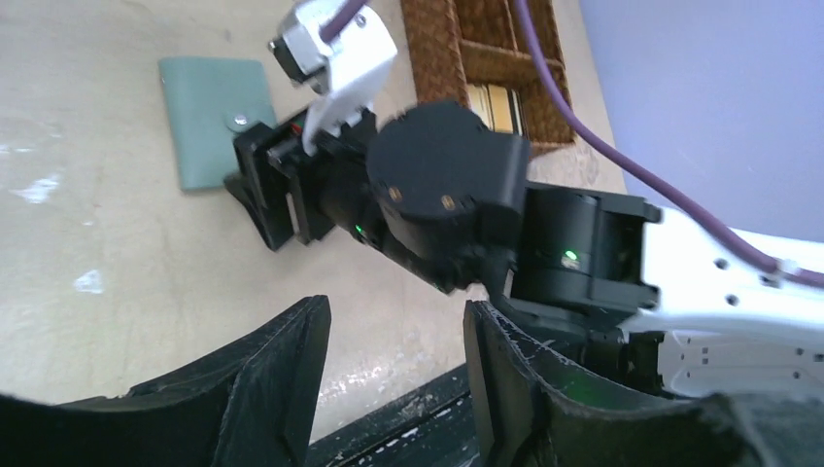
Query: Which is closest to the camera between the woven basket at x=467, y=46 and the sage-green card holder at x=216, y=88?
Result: Of the woven basket at x=467, y=46 and the sage-green card holder at x=216, y=88, nearest the camera position is the sage-green card holder.
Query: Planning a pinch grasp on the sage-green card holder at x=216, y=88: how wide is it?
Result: The sage-green card holder at x=216, y=88 is approximately 8.8 cm in width.
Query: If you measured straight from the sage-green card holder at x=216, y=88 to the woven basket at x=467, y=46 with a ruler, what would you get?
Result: The real-world distance between the sage-green card holder at x=216, y=88 and the woven basket at x=467, y=46 is approximately 26.5 cm.
